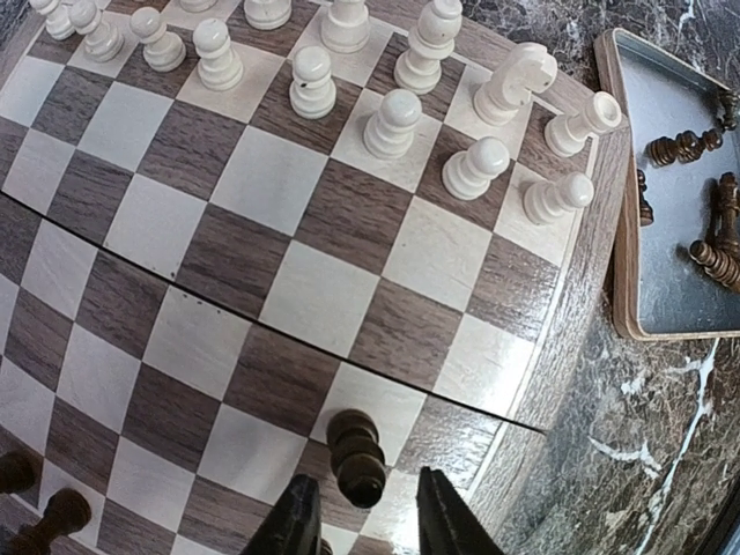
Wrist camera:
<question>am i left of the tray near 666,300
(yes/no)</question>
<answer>Yes</answer>
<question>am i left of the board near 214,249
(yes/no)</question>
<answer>No</answer>
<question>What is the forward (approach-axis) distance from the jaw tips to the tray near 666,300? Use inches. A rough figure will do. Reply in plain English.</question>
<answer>In the gripper's forward direction, the gap from the tips to the tray near 666,300 measures 3 inches.</answer>
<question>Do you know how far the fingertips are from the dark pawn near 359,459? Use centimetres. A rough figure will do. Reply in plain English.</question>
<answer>The distance from the fingertips to the dark pawn near 359,459 is 1 centimetre.</answer>
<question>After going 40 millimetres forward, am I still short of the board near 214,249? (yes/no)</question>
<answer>Yes</answer>
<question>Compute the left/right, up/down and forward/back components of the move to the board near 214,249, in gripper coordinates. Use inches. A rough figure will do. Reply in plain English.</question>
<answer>In the tool frame, the offset from the fingertips to the board near 214,249 is 2 inches to the left, 2 inches up and 2 inches forward.</answer>
